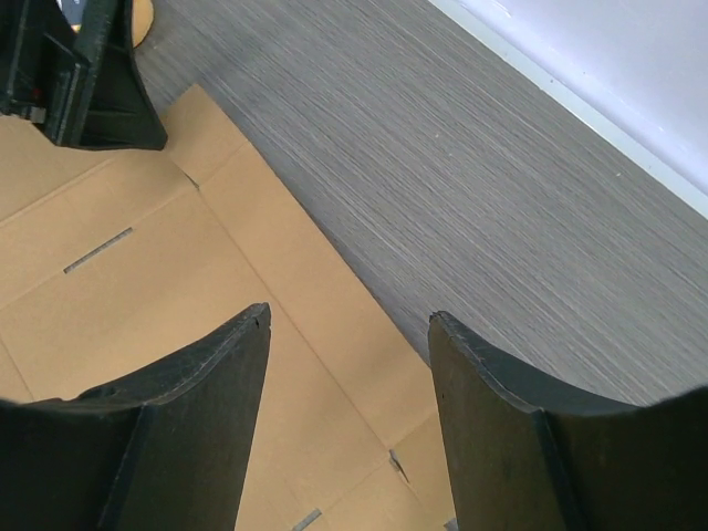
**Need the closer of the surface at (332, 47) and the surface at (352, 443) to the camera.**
the surface at (352, 443)

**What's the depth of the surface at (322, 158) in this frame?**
approximately 0.37 meters

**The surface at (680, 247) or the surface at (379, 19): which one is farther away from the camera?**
the surface at (379, 19)

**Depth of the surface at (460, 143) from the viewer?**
approximately 0.37 meters

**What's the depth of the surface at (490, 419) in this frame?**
approximately 0.08 meters

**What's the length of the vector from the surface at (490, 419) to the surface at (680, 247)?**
approximately 0.36 meters

